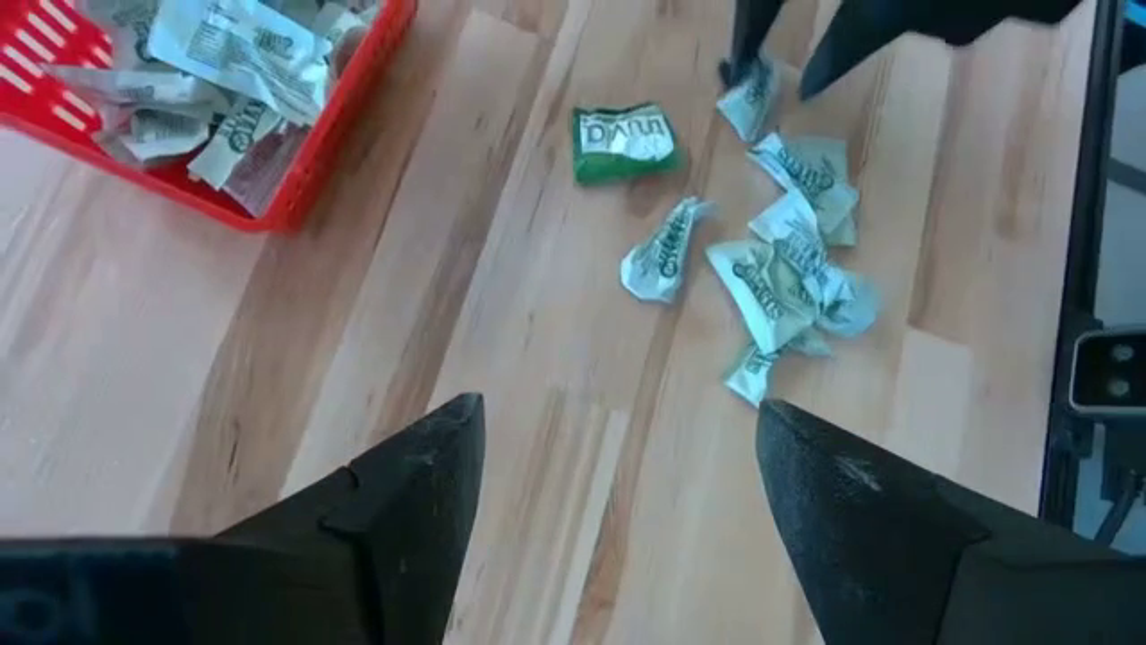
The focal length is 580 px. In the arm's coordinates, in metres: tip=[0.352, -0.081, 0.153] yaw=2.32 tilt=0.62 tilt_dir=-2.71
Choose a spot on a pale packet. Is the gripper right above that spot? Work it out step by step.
Pale packet: pixel (253, 119)
Where the gripper would land: (528, 453)
Gap right in the picture ≈ -0.111 m
Gap up in the picture ≈ 0.120 m
Picture right, in the arm's axes = (cos(yaw), sin(yaw)) = (cos(2.32), sin(2.32)) = (-0.681, 0.732)
Picture up, in the arm's axes = (-sin(yaw), cos(yaw)) = (-0.732, -0.681)
Move = gap right × picture right + gap up × picture up = -0.111 × (-0.681, 0.732) + 0.120 × (-0.732, -0.681) = (-0.012, -0.163) m
Goal = tip + move = (0.352, -0.081) + (-0.012, -0.163) = (0.340, -0.244) m
Distance to move = √((-0.012)² + (-0.163)²) = 0.163 m
Lined up (within 0.02 m)? 0.163 ≥ 0.02, so no
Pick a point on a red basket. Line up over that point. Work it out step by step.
Red basket: pixel (49, 34)
Where the gripper would land: (528, 453)
Gap right in the picture ≈ -0.181 m
Gap up in the picture ≈ 0.146 m
Picture right, in the arm's axes = (cos(yaw), sin(yaw)) = (cos(2.32), sin(2.32)) = (-0.681, 0.732)
Picture up, in the arm's axes = (-sin(yaw), cos(yaw)) = (-0.732, -0.681)
Move = gap right × picture right + gap up × picture up = -0.181 × (-0.681, 0.732) + 0.146 × (-0.732, -0.681) = (0.016, -0.232) m
Goal = tip + move = (0.352, -0.081) + (0.016, -0.232) = (0.368, -0.313) m
Distance to move = √(0.016² + (-0.232)²) = 0.233 m
Lined up to begin with (within 0.02 m)? 0.233 ≥ 0.02, so no
